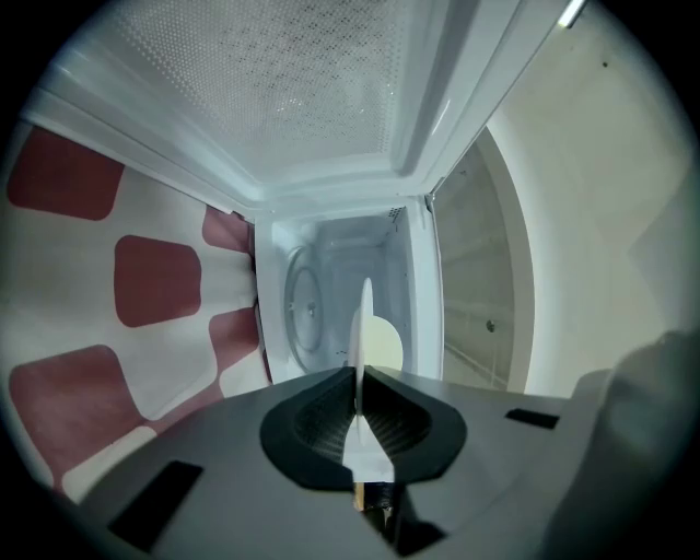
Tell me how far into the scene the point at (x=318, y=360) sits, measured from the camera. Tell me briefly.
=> 338 mm.
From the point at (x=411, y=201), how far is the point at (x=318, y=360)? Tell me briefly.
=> 341 mm
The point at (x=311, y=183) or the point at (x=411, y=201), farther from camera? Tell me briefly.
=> The point at (x=411, y=201), by depth.
